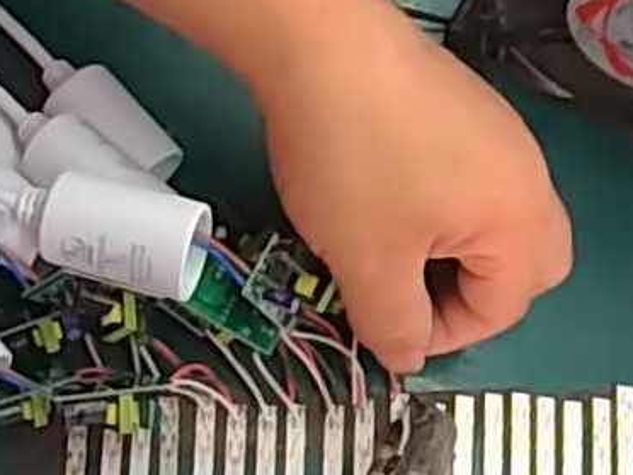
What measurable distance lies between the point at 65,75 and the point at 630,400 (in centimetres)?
21.8

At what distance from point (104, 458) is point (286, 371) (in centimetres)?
6.5

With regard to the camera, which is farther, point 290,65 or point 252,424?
point 252,424

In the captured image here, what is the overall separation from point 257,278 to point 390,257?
39mm

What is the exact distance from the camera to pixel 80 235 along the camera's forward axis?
0.917 feet

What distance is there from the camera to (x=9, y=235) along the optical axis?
0.968 ft

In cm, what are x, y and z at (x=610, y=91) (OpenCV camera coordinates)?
(10.5, -5.3, 40.0)

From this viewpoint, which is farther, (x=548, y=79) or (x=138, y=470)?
(x=548, y=79)

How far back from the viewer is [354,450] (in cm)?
34.5

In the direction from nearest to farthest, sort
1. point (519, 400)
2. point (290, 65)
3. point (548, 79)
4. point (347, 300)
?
point (290, 65) < point (347, 300) < point (519, 400) < point (548, 79)

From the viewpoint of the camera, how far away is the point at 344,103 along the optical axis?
278 millimetres

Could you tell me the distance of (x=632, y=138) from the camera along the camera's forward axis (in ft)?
1.315

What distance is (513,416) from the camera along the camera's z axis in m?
0.355

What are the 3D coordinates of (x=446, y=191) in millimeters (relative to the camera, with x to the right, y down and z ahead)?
(34, -12, 284)

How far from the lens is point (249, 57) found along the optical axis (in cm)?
28.6

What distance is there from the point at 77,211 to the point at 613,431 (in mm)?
194

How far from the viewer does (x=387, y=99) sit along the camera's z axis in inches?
10.97

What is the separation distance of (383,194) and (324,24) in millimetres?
47

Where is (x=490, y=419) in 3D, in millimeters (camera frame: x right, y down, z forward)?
(57, 60, 355)

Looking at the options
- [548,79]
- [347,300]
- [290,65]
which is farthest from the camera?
[548,79]

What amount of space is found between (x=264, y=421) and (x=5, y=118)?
0.425ft

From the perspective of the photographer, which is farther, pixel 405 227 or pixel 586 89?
pixel 586 89

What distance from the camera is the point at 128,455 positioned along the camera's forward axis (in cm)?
33.1
